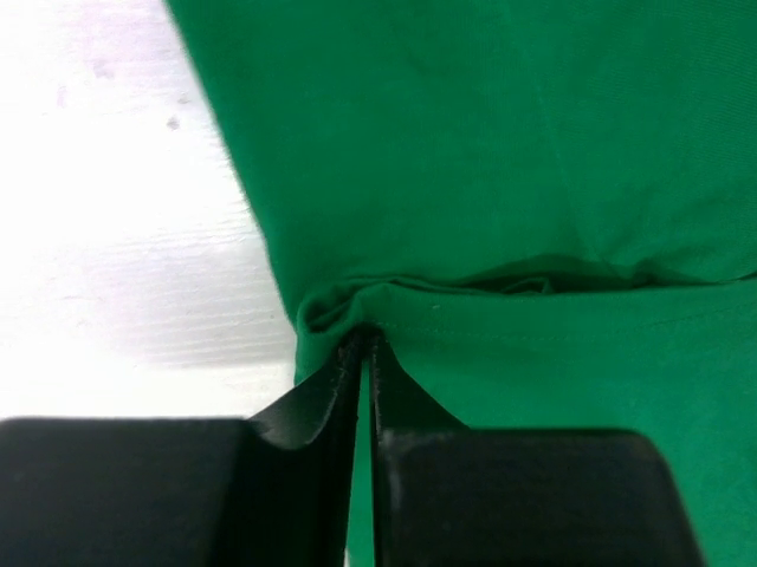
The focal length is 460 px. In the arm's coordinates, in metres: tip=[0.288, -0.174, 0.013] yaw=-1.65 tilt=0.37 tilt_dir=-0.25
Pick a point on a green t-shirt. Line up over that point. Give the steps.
Green t-shirt: pixel (511, 183)
Where the gripper would land: (360, 358)
Error right in the image ≈ 0.041 m
Error up in the image ≈ 0.058 m
Image right, in the arm's axes = (cos(yaw), sin(yaw)) = (cos(-1.65), sin(-1.65)) = (-0.079, -0.997)
Image up, in the arm's axes = (-sin(yaw), cos(yaw)) = (0.997, -0.079)
Move = error right × image right + error up × image up = 0.041 × (-0.079, -0.997) + 0.058 × (0.997, -0.079) = (0.055, -0.045) m
Goal = tip + move = (0.288, -0.174) + (0.055, -0.045) = (0.343, -0.219) m
Length of the move = √(0.055² + (-0.045)²) = 0.071 m
Lined up before moving (within 0.02 m)? 0.071 ≥ 0.02, so no
